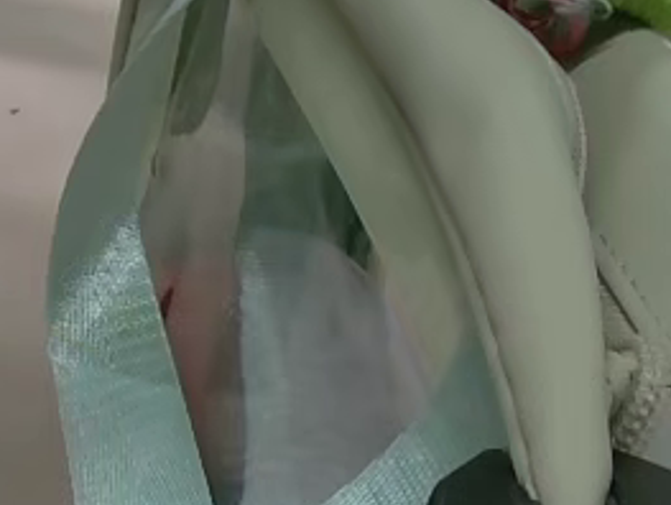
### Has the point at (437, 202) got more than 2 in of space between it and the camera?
yes

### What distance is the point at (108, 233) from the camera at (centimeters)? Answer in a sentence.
Along the camera's viewing axis, the point at (108, 233) is 19.4 cm out.

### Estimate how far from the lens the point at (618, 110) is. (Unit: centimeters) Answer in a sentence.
In camera coordinates, the point at (618, 110) has a depth of 13.9 cm.

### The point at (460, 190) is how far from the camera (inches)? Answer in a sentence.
The point at (460, 190) sits 4.1 in from the camera.

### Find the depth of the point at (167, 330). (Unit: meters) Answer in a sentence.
From where the picture was taken, the point at (167, 330) is about 0.189 m away.

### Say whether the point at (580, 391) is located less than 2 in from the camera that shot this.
no

